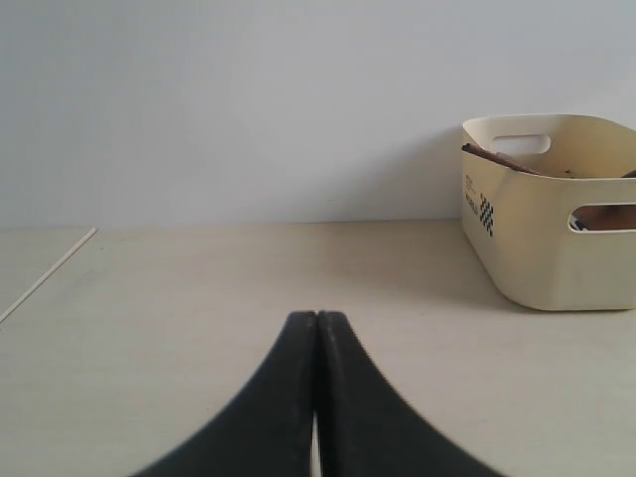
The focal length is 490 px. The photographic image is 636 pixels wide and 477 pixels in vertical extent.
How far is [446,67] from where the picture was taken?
1.956 ft

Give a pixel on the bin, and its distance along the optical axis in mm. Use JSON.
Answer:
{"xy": [556, 218], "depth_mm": 432}

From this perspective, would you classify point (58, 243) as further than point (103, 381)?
Yes

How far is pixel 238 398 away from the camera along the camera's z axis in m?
0.078

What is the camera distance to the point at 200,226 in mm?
708

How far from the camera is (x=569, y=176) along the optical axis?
65.3 centimetres

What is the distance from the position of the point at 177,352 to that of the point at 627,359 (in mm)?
392

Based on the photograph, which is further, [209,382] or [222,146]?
[222,146]

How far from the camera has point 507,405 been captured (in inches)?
14.77

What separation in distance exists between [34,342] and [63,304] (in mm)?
65

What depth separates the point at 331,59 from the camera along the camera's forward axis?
59.4cm

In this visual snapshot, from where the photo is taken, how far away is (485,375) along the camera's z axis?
0.406 m

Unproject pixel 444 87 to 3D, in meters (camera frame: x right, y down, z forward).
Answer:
(0.158, -0.159, 0.607)

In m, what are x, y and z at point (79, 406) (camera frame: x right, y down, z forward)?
(-0.190, 0.153, 0.398)

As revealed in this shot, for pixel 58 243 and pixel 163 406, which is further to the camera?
pixel 58 243

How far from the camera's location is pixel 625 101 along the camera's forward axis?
0.610 metres

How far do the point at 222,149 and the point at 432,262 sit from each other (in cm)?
30.8

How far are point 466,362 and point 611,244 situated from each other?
16.9 cm
